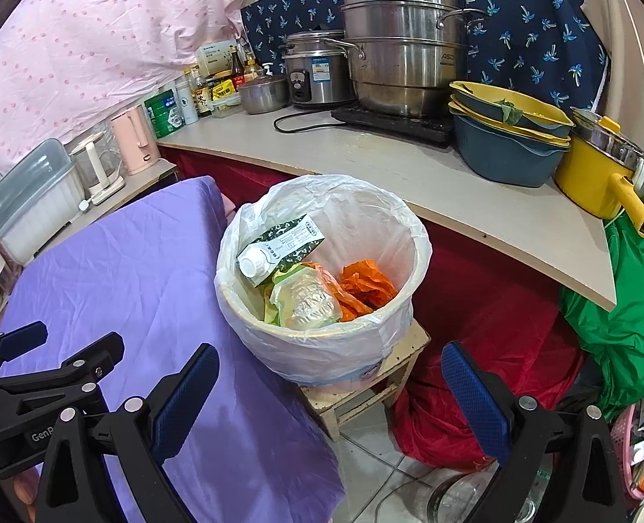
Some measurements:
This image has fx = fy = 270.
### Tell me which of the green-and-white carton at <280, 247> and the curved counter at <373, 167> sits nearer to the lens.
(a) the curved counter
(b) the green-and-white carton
(b) the green-and-white carton

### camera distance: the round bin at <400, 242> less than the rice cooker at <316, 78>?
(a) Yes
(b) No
(a) Yes

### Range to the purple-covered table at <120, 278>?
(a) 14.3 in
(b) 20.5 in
(a) 14.3 in

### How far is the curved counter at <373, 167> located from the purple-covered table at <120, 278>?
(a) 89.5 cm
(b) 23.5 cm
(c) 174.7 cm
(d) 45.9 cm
(d) 45.9 cm

